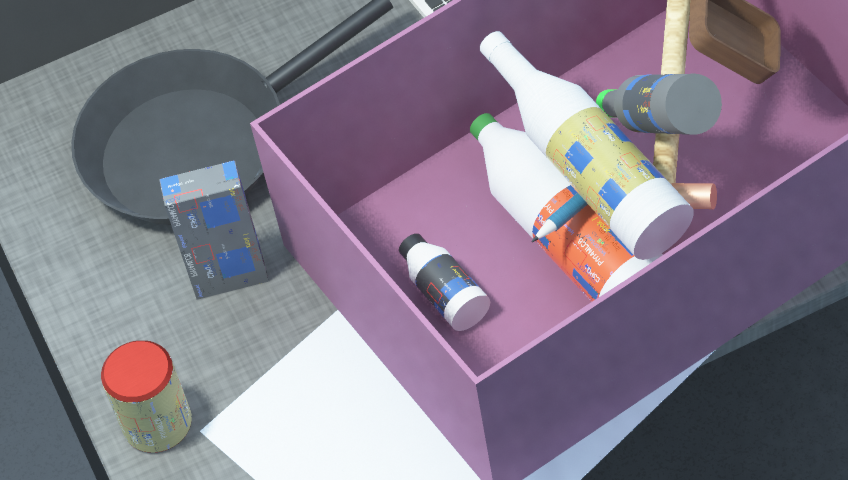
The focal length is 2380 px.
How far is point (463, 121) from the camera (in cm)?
265.1
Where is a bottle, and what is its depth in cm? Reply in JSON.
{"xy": [444, 283], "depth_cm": 250.0}
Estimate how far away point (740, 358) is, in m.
3.527
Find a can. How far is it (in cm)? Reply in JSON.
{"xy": [146, 396], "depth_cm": 239.3}
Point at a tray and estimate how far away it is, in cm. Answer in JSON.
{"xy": [736, 37], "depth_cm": 252.5}
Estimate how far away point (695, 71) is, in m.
2.687
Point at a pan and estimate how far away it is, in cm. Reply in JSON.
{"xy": [185, 118], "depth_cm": 272.9}
